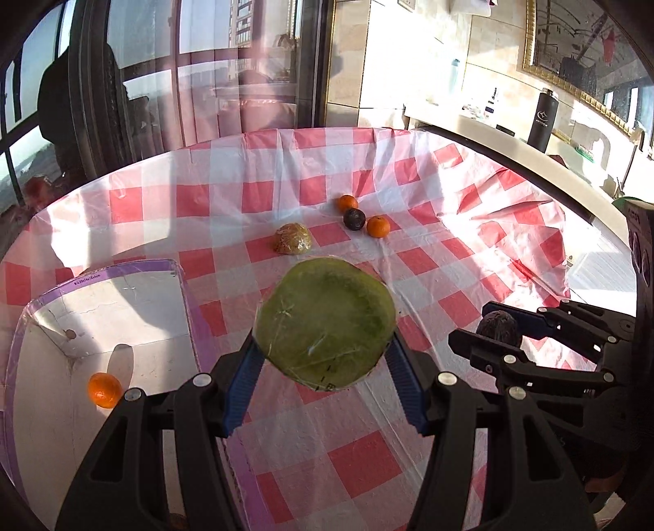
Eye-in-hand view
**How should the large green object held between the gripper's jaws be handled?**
Grip gently and support it securely.

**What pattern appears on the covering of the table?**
Checkered

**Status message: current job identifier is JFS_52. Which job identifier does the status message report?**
The status message reports the job identifier JFS_52.

**would the large green plastic-wrapped fruit near (324, 322) be more than 100 millimetres across**
No

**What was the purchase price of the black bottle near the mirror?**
The photo cannot show its price.

